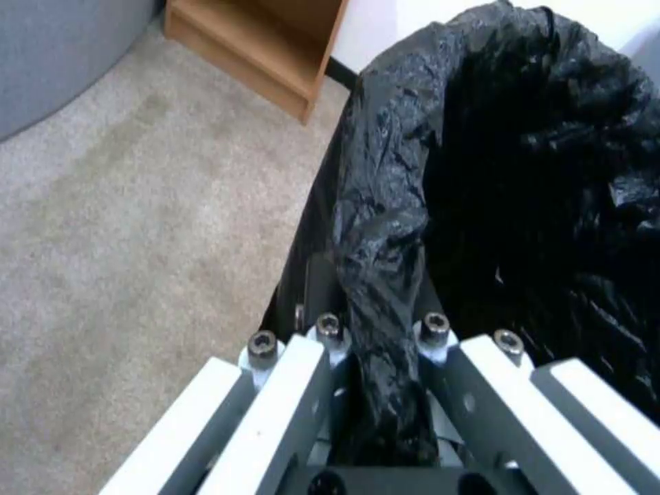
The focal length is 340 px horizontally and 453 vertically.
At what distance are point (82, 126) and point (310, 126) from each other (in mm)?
513

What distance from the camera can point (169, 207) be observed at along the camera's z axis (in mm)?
567

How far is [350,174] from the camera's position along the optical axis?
4.30 inches

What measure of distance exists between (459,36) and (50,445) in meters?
0.457

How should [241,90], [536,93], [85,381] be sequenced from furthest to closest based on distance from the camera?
[241,90] → [85,381] → [536,93]

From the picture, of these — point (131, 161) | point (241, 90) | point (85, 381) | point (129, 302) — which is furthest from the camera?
point (241, 90)

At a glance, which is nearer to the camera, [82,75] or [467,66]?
[467,66]

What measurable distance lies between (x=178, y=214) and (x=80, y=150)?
0.174 meters

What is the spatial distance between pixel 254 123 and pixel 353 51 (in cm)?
47.1

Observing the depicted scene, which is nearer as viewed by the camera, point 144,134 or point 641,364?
point 641,364

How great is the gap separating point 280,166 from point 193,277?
314 millimetres

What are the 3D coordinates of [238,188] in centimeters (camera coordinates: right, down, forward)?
(-18.4, -8.6, 66.6)

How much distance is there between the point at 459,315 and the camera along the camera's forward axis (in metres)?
0.243

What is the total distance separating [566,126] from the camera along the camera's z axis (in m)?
0.184

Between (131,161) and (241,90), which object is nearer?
(131,161)

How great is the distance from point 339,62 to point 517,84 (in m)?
1.035

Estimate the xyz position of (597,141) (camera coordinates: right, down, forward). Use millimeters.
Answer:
(147, -43, 185)

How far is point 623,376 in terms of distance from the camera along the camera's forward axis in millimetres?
201

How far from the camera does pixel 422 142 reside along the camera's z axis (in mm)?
116

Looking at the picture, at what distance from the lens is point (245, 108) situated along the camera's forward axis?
82.4 cm

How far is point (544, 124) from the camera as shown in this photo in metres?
0.185

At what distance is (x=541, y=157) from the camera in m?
0.196

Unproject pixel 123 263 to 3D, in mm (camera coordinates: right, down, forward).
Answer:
(-299, 19, 481)
